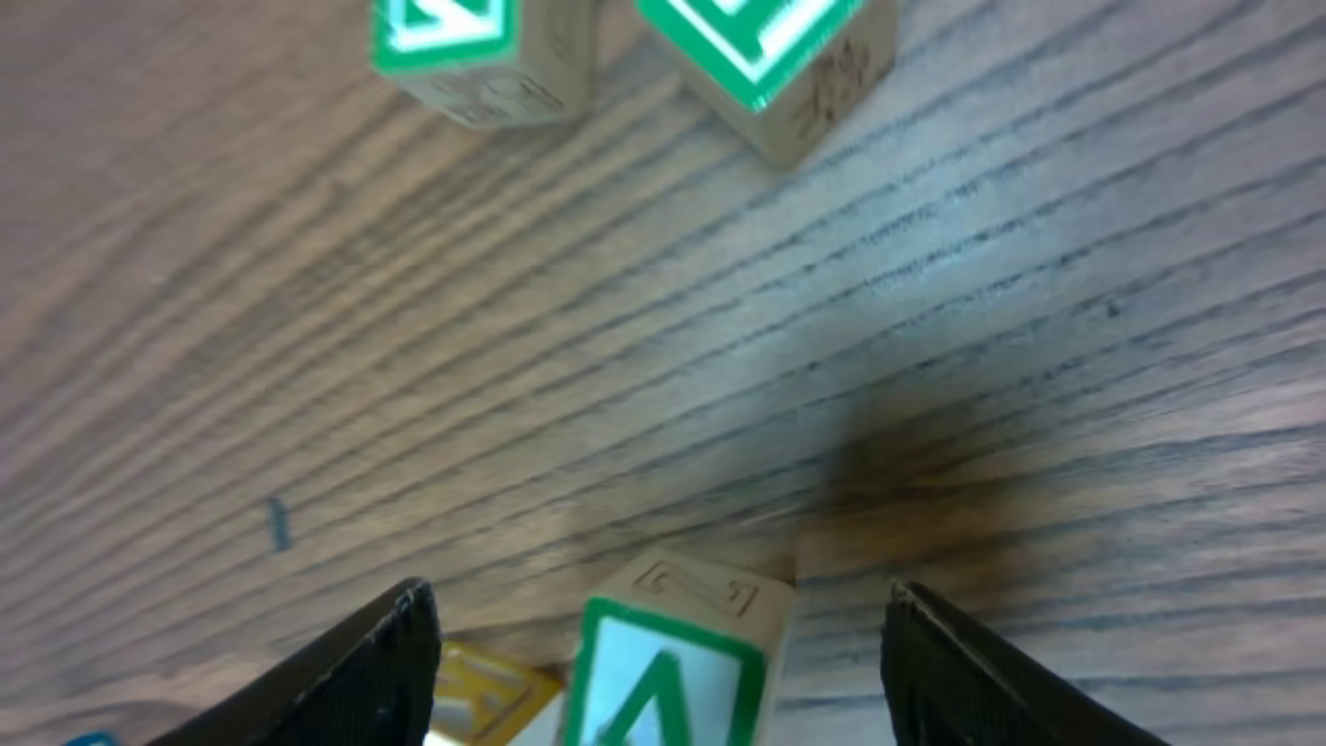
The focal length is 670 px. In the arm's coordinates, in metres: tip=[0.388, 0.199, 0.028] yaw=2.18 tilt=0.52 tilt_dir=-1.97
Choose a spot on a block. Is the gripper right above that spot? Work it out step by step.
Block: at (684, 628)
Where the gripper would land: (677, 593)
Gap right in the image ≈ 0.002 m
Gap up in the image ≈ -0.004 m
Image right, in the arm's axes = (cos(yaw), sin(yaw)) = (cos(2.18), sin(2.18)) = (-0.572, 0.820)
Image up, in the arm's axes = (-sin(yaw), cos(yaw)) = (-0.820, -0.572)
Move = gap right * image right + gap up * image up = 0.002 * (-0.572, 0.820) + (-0.004) * (-0.820, -0.572) = (0.002, 0.004) m
New position = tip + move = (0.388, 0.199) + (0.002, 0.004) = (0.390, 0.203) m
Length of the move = sqrt(0.002^2 + 0.004^2) = 0.004 m
Lined up (within 0.02 m)? 0.004 < 0.02, so yes
